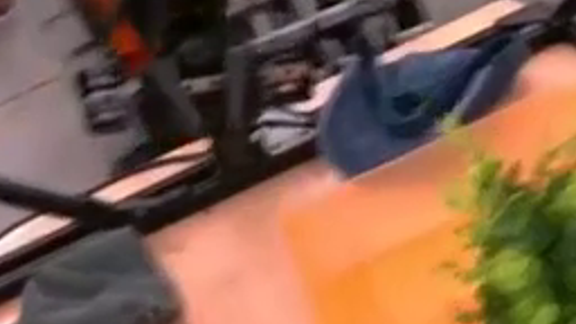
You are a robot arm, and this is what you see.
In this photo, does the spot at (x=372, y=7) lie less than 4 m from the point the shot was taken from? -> yes
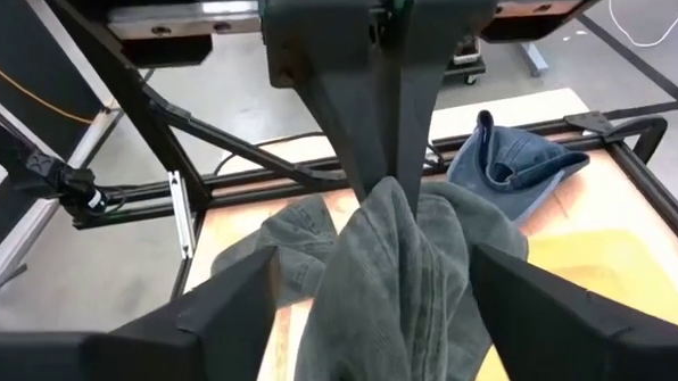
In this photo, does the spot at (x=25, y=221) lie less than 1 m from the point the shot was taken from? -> no
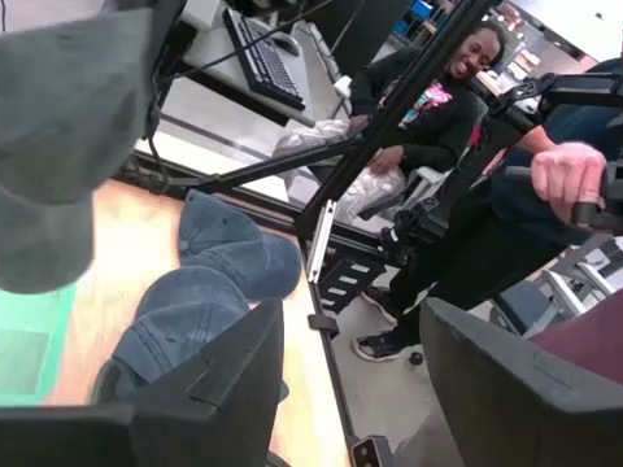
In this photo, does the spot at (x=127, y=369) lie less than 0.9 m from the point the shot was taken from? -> yes
